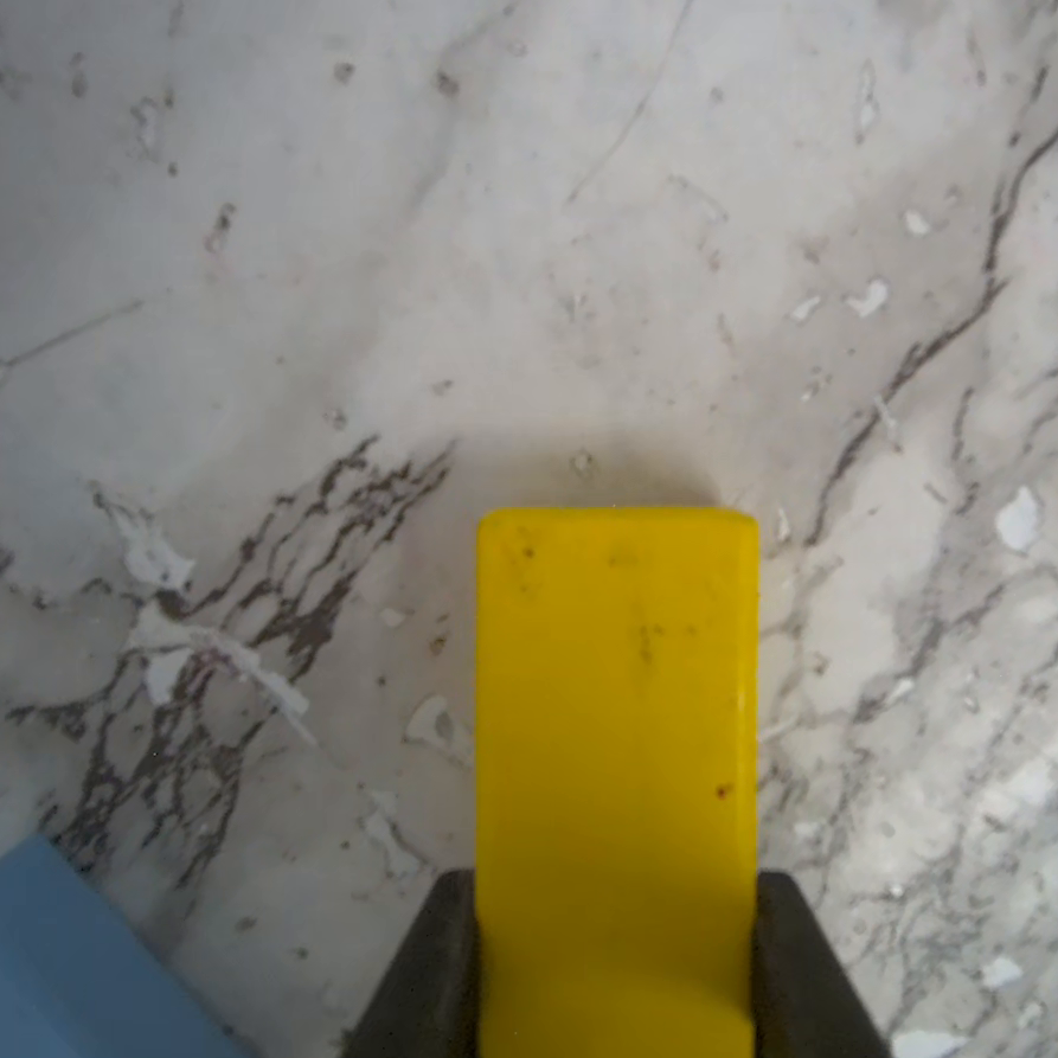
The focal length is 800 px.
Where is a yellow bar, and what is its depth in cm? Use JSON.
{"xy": [615, 596], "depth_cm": 7.6}
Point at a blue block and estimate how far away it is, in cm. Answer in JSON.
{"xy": [23, 1036], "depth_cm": 8.9}
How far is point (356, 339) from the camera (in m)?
0.100
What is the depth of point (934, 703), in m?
0.104
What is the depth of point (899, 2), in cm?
9.6
